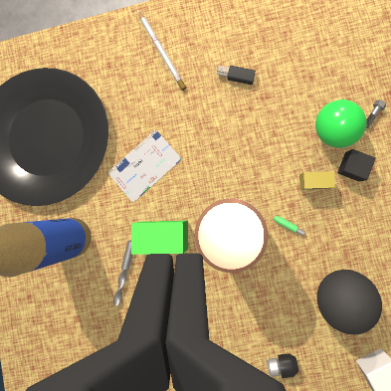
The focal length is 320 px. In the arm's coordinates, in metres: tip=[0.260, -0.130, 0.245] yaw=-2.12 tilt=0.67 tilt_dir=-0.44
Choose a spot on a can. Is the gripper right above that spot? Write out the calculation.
Can: at (231, 235)
Going straight down, the gripper lands at: (221, 228)
Offset right in the picture ≈ 0.008 m
Offset up in the picture ≈ -0.006 m
Picture right, in the arm's axes = (cos(yaw), sin(yaw)) = (cos(-2.12), sin(-2.12)) = (-0.522, -0.853)
Picture up, in the arm's axes = (-sin(yaw), cos(yaw)) = (0.853, -0.522)
Move = offset right × picture right + offset up × picture up = 0.008 × (-0.522, -0.853) + (-0.006) × (0.853, -0.522) = (-0.009, -0.004) m
New position = tip + move = (0.260, -0.130) + (-0.009, -0.004) = (0.251, -0.134) m
Distance to move = √((-0.009)² + (-0.004)²) = 0.010 m
Lined up (within 0.02 m)? 0.010 < 0.02, so yes
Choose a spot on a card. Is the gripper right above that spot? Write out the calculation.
Card: at (144, 165)
Going straight down, the gripper lands at: (221, 228)
Offset right in the picture ≈ -0.108 m
Offset up in the picture ≈ 0.073 m
Picture right, in the arm's axes = (cos(yaw), sin(yaw)) = (cos(-2.12), sin(-2.12)) = (-0.522, -0.853)
Picture up, in the arm's axes = (-sin(yaw), cos(yaw)) = (0.853, -0.522)
Move = offset right × picture right + offset up × picture up = -0.108 × (-0.522, -0.853) + 0.073 × (0.853, -0.522) = (0.119, 0.054) m
New position = tip + move = (0.260, -0.130) + (0.119, 0.054) = (0.379, -0.076) m
Distance to move = √(0.119² + 0.054²) = 0.131 m
Lined up (within 0.02 m)? 0.131 ≥ 0.02, so no
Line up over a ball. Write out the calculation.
Ball: at (349, 302)
Going straight down, the gripper lands at: (221, 228)
Offset right in the picture ≈ 0.125 m
Offset up in the picture ≈ -0.078 m
Picture right, in the arm's axes = (cos(yaw), sin(yaw)) = (cos(-2.12), sin(-2.12)) = (-0.522, -0.853)
Picture up, in the arm's axes = (-sin(yaw), cos(yaw)) = (0.853, -0.522)
Move = offset right × picture right + offset up × picture up = 0.125 × (-0.522, -0.853) + (-0.078) × (0.853, -0.522) = (-0.132, -0.066) m
New position = tip + move = (0.260, -0.130) + (-0.132, -0.066) = (0.128, -0.196) m
Distance to move = √((-0.132)² + (-0.066)²) = 0.148 m
Lined up already (within 0.02 m)? 0.148 ≥ 0.02, so no
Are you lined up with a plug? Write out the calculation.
Plug: at (289, 225)
Going straight down, the gripper lands at: (221, 228)
Offset right in the picture ≈ 0.075 m
Offset up in the picture ≈ -0.006 m
Picture right, in the arm's axes = (cos(yaw), sin(yaw)) = (cos(-2.12), sin(-2.12)) = (-0.522, -0.853)
Picture up, in the arm's axes = (-sin(yaw), cos(yaw)) = (0.853, -0.522)
Move = offset right × picture right + offset up × picture up = 0.075 × (-0.522, -0.853) + (-0.006) × (0.853, -0.522) = (-0.044, -0.061) m
New position = tip + move = (0.260, -0.130) + (-0.044, -0.061) = (0.216, -0.191) m
Distance to move = √((-0.044)² + (-0.061)²) = 0.075 m
Lined up (within 0.02 m)? 0.075 ≥ 0.02, so no
